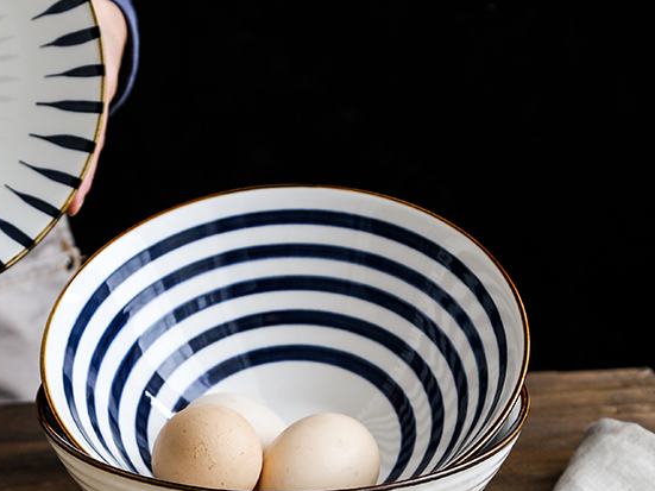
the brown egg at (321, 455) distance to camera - 0.658 metres.
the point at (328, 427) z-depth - 0.669 metres.
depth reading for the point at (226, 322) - 0.789 metres.
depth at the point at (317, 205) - 0.782 metres.
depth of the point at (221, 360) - 0.784 metres.
